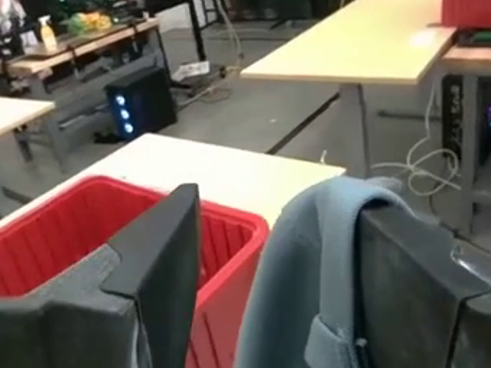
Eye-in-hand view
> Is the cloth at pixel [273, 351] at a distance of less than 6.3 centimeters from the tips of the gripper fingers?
yep
